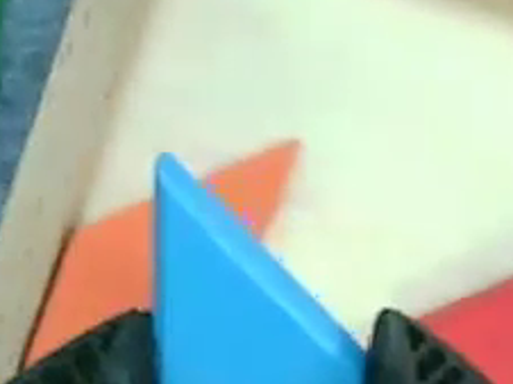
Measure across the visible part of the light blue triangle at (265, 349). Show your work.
Real size ≈ 2.2 cm
Endpoints: (155, 349), (359, 349)
Size in pixels = 359 − 155 = 204 px
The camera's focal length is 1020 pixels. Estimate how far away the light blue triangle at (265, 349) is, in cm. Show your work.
Distance = focal length × real size / size in pixels = 1020 × 2.2 / 204 = 11.0 cm
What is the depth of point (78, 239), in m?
0.146
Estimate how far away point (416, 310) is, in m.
0.147
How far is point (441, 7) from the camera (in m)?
0.142
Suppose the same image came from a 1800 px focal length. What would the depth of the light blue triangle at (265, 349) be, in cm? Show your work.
Distance = focal length × real size / size in pixels = 1800 × 2.2 / 204 = 19.4 cm
